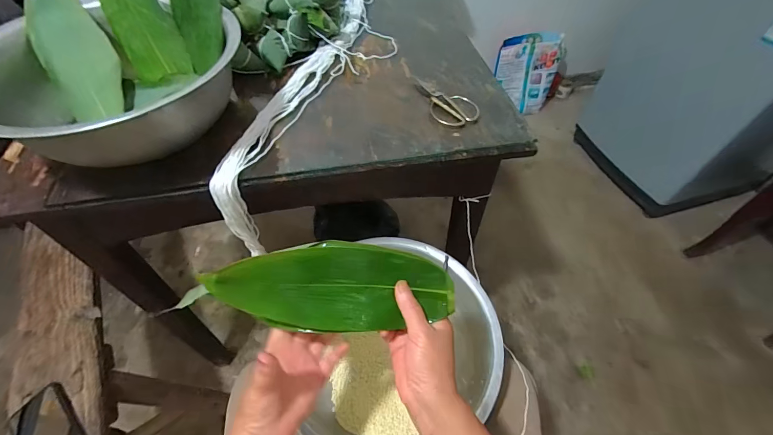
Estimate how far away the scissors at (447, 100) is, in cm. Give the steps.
Edges: (414, 86), (480, 112)
Real size parallel to the image plane ≈ 11.9 cm
Apparent size = √((480 − 414)² + (112 − 86)²) = 71 px
Focal length ≈ 340 px
Depth = focal length × real size ÷ apparent size = 340 × 11.9 ÷ 71 = 57.0 cm
